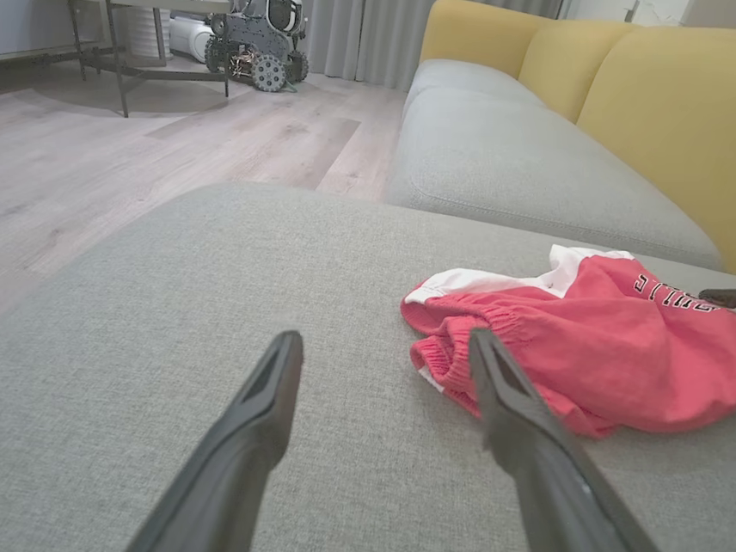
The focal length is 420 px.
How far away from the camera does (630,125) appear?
3.765 ft

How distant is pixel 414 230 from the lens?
440mm

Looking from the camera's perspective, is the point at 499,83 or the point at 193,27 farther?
the point at 193,27

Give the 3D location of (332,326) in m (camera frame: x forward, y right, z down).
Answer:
(0.287, -0.024, 0.035)

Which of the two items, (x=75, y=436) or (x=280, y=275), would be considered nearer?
(x=75, y=436)

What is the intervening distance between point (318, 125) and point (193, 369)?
211.5 centimetres

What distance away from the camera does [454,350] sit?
0.220 m

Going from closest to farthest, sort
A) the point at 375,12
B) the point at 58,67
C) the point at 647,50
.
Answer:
the point at 647,50, the point at 58,67, the point at 375,12

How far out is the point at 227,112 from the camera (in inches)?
83.44

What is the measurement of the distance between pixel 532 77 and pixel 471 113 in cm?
140.6

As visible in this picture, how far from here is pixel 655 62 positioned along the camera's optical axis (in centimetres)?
109.8

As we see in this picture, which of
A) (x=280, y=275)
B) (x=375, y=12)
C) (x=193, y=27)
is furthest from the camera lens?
(x=375, y=12)

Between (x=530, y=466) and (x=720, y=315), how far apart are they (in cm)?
30.0

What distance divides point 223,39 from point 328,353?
2976mm

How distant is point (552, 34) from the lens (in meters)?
2.073

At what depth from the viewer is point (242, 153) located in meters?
1.655

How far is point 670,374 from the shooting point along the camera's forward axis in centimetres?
23.7

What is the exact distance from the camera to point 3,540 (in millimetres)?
166

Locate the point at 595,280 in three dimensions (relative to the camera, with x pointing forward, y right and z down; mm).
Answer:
(311, 171, 4)

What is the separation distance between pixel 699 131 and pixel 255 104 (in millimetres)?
2053

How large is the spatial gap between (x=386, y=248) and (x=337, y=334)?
0.134 m

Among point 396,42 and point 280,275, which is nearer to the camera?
point 280,275

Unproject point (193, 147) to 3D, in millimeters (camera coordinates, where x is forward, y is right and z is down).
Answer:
(1629, -654, -479)
